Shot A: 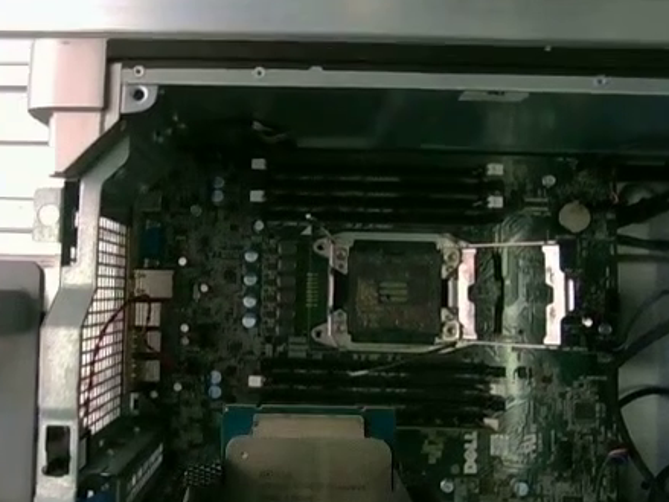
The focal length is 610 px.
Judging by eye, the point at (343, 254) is 0.387 meters from the camera.
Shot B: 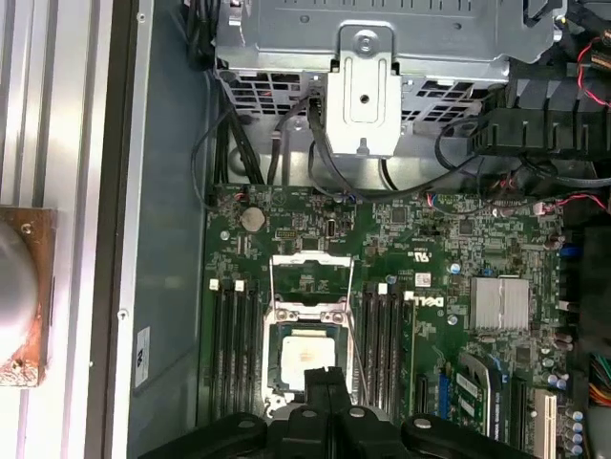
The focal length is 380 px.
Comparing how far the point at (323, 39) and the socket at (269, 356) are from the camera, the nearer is the point at (323, 39).
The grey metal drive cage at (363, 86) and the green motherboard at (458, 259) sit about 0.168 meters from each other.
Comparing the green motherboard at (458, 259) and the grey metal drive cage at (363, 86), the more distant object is the green motherboard.
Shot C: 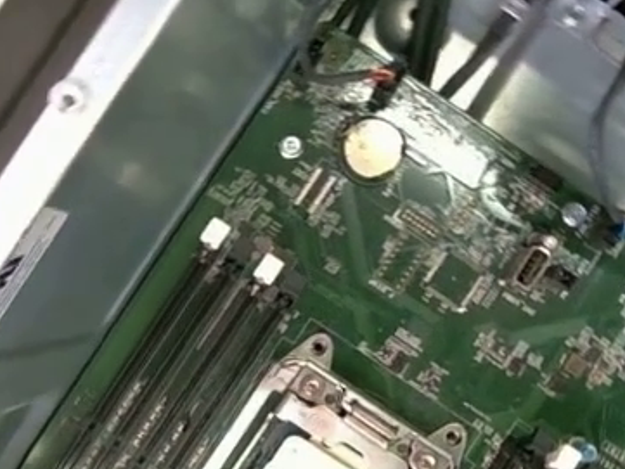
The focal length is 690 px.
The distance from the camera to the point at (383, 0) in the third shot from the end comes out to 0.428 meters.
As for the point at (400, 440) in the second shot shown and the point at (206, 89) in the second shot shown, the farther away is the point at (206, 89) in the second shot shown.
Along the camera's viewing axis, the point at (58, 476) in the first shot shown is 0.228 meters out.
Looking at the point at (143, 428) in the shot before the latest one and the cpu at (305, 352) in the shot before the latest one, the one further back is the cpu at (305, 352) in the shot before the latest one.
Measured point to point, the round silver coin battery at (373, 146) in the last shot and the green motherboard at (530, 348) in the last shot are 0.088 meters apart.
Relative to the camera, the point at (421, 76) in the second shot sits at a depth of 0.247 meters.
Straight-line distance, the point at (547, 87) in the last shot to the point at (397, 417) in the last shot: 0.133 meters.
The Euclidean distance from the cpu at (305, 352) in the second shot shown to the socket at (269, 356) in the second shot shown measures 0.031 meters.
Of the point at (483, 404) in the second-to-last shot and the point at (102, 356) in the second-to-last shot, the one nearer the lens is the point at (102, 356) in the second-to-last shot.
